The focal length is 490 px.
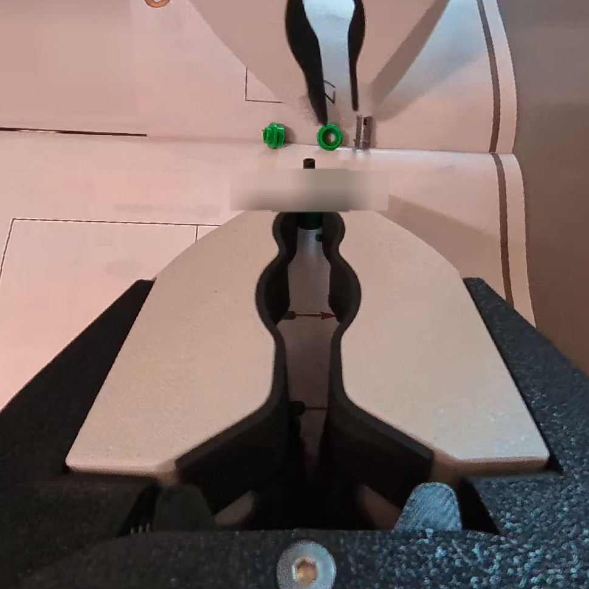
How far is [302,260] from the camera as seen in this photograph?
0.142m

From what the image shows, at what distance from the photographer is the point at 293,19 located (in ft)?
0.348

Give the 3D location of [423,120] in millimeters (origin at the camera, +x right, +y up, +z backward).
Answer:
(42, 58, -152)

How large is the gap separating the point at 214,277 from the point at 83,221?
2.55 inches

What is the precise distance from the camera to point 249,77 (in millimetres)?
149

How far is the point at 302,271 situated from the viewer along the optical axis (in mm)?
142

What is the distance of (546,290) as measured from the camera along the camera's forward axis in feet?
0.479

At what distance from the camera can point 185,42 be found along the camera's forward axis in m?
0.150

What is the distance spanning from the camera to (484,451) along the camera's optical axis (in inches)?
2.66

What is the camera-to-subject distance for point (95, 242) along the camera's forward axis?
0.459 ft

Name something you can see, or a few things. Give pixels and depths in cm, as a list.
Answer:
- open instruction booklet (76, 173): 14.2 cm
- little grey peg (364, 132): 14.7 cm

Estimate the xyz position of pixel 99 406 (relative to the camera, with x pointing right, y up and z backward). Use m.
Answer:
(-0.028, -0.016, -0.075)
